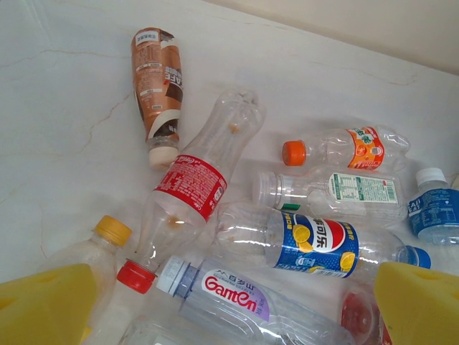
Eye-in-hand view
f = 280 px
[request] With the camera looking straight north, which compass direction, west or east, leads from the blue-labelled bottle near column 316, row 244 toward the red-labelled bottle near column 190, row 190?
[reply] west
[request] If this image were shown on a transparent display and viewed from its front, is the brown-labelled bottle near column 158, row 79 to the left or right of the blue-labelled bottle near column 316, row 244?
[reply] left
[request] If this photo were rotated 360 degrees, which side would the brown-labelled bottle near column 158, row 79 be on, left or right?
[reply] left
